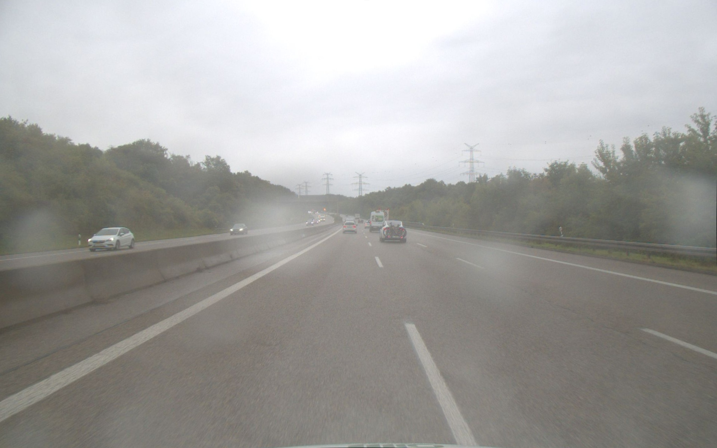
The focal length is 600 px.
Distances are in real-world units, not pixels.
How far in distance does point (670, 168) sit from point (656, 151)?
3.85ft

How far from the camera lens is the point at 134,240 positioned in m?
42.5

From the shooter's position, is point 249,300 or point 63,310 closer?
point 63,310

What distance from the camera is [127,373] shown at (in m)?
6.08

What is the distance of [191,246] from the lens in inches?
714

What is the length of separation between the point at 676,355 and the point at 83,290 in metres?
9.54

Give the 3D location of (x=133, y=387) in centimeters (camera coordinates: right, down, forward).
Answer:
(-217, 149, 565)

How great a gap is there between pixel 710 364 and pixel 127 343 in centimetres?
690

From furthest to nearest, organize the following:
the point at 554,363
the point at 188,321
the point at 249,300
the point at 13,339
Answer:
the point at 249,300 > the point at 188,321 > the point at 13,339 > the point at 554,363

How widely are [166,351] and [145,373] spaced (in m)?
1.03

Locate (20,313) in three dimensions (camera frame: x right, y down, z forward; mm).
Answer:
(-5005, 1285, 8785)

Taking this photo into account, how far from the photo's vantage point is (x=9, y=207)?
158 feet

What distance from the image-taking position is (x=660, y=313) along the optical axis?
1067cm

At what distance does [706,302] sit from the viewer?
474 inches

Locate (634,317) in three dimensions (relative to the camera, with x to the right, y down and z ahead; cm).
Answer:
(455, 155, 1017)

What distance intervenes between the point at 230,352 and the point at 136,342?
1.47 metres

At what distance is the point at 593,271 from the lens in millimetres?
19280

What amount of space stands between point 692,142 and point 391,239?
19873mm

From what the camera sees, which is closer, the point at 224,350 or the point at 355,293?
the point at 224,350

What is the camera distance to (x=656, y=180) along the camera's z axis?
33.5 m

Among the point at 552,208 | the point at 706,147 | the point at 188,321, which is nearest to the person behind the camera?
the point at 188,321

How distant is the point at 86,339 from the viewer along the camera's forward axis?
26.1 feet
